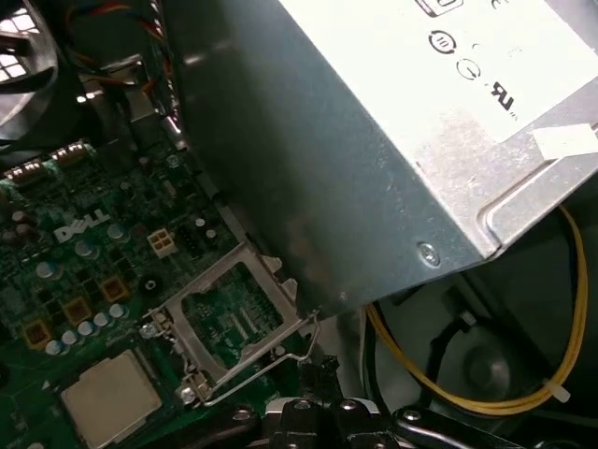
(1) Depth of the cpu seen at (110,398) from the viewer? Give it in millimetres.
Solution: Somewhere near 164 millimetres.
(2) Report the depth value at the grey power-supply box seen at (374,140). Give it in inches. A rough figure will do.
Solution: Maybe 3 inches.
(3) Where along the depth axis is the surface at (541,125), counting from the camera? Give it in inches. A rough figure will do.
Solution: It's 3 inches away.
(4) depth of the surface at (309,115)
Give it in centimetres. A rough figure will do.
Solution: Around 9 centimetres.
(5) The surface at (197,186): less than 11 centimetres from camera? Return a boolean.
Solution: False
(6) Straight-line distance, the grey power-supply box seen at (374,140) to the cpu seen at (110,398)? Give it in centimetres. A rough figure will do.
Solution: I'd say 16 centimetres.
